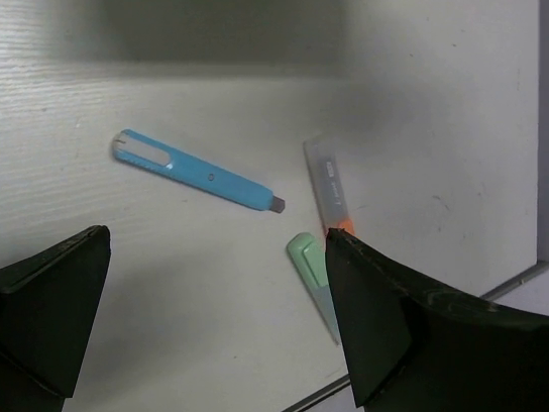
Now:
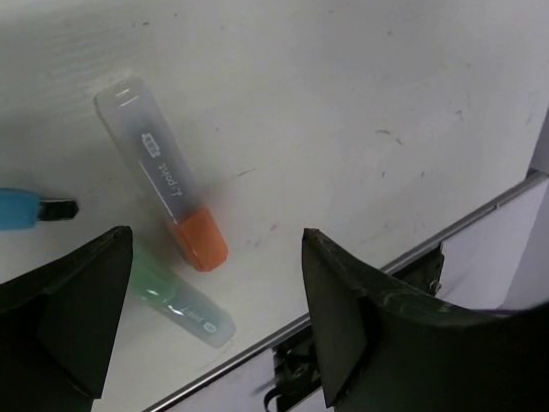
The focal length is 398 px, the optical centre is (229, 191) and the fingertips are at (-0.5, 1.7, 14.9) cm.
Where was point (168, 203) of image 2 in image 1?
[327, 212]
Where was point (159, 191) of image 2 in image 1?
[325, 203]
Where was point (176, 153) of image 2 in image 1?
[337, 179]
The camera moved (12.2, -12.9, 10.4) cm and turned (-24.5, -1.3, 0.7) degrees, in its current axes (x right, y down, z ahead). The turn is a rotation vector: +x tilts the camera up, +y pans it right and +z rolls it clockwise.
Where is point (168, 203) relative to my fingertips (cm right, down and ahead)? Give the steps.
In image 1: (327, 212)
Lens distortion: small
Corrected for the turn = (327, 212) rotated by (24.5, 1.3, -0.7) degrees = (344, 33)
Disparity in x = 344 - 168 = 176 px
Pixels from centre = 344 - 229 = 115 px
Depth = (focal length × move right - pixels from centre × move ahead) / disparity = (398 × 12.2 - 115 × 10.4) / 176 = (4855.6 - 1196) / 176 = 3659.6 / 176 = 20.8 cm
Right of the camera = (x - centre x) × depth / focal length = (168 - 229) × 20.8 / 398 = -3.2 cm
Down from the camera = (y - centre y) × depth / focal length = (203 - 191) × 20.8 / 398 = 0.6 cm
From the fingertips = (right, down, depth) - fingertips = (-3.2, 0.6, 20.8) - (-0.5, 1.7, 14.9) = (-2.7, -1.1, 5.9) cm
Between the fingers? no
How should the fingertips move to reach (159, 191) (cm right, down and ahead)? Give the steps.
In image 1: (325, 203)
Lens distortion: small
Corrected for the turn = (325, 203) rotated by (24.5, 1.3, -0.7) degrees = (342, 22)
Disparity in x = 342 - 159 = 183 px
Pixels from centre = 342 - 229 = 113 px
Depth = (focal length × move right - pixels from centre × move ahead) / disparity = (398 × 12.2 - 113 × 10.4) / 183 = (4855.6 - 1175.2) / 183 = 3680.4 / 183 = 20.1 cm
Right of the camera = (x - centre x) × depth / focal length = (159 - 229) × 20.1 / 398 = -3.5 cm
Down from the camera = (y - centre y) × depth / focal length = (191 - 191) × 20.1 / 398 = 0.0 cm
From the fingertips = (right, down, depth) - fingertips = (-3.5, 0.0, 20.1) - (-0.5, 1.7, 14.9) = (-3.0, -1.7, 5.2) cm
Between the fingers? no
